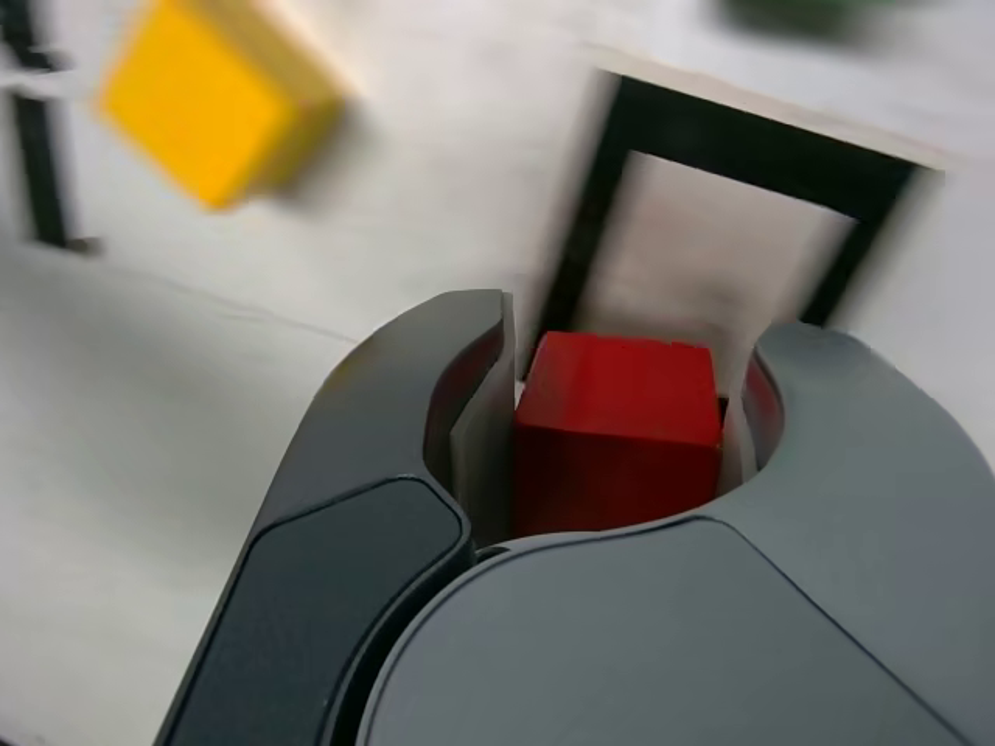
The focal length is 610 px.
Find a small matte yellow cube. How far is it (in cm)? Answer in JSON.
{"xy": [212, 89], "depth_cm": 14.8}
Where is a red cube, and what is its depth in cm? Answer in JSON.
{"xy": [602, 435], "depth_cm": 10.8}
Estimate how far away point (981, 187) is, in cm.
16.4
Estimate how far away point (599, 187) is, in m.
0.182
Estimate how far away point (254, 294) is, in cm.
22.4
